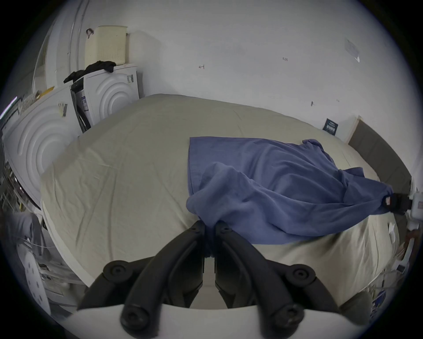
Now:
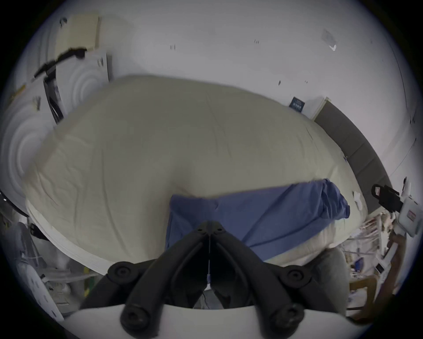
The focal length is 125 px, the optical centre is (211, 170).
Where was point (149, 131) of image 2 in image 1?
[166, 154]
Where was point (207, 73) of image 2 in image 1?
[237, 95]
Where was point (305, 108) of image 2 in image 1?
[338, 131]
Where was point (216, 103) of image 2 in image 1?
[245, 126]
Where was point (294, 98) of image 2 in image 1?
[327, 120]
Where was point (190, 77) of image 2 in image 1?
[220, 99]
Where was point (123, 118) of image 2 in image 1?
[144, 137]
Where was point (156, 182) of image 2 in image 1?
[161, 216]
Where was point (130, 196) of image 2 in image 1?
[130, 227]
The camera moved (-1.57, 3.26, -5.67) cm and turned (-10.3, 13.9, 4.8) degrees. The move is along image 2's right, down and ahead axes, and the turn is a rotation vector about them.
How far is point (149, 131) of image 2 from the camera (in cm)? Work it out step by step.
Same point in image 1: (166, 154)
Lens distortion: too large to triangulate
Depth by eye ~ 33.5 cm
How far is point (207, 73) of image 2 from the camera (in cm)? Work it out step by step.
Same point in image 1: (237, 95)
Lens distortion: too large to triangulate
Depth by eye ~ 84.4 cm
